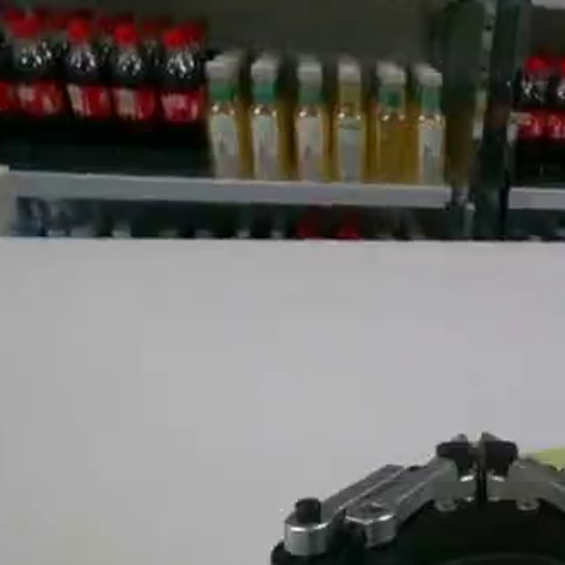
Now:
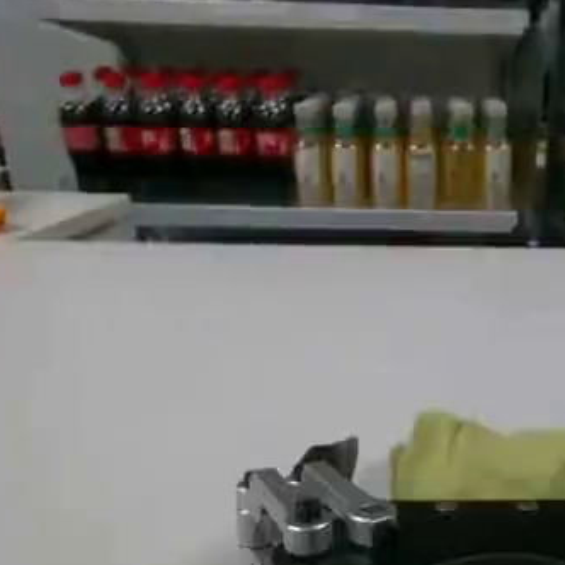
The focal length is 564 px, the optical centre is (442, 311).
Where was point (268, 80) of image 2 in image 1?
[172, 32]
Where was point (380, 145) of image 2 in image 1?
[304, 112]
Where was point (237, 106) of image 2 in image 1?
[137, 61]
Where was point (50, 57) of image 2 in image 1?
out of view
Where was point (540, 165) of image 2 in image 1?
[476, 138]
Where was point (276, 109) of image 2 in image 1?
[184, 67]
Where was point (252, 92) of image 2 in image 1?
[154, 45]
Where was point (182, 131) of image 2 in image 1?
[70, 88]
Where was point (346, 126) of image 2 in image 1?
[266, 90]
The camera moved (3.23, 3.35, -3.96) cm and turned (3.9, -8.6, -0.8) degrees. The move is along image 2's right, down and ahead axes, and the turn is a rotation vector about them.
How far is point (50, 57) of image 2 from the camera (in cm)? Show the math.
Match in image 1: out of view, so can't triangulate
Depth by eye ~ 128.0 cm
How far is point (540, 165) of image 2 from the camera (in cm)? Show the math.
Match in image 1: (476, 138)
Lens distortion: small
With the camera's turn undone = (476, 138) rotated by (-3.9, 8.6, 0.8) degrees = (563, 177)
Parallax in x = 563 - 540 = 23 px
Pixels from centre = 563 - 442 = 121 px
Depth = (focal length * move right - pixels from centre * move ahead) / parallax = (564 * 3.23 - 121 * (-3.96)) / 23 = (1821.72 - (-479.16)) / 23 = 2300.88 / 23 = 100.0 cm
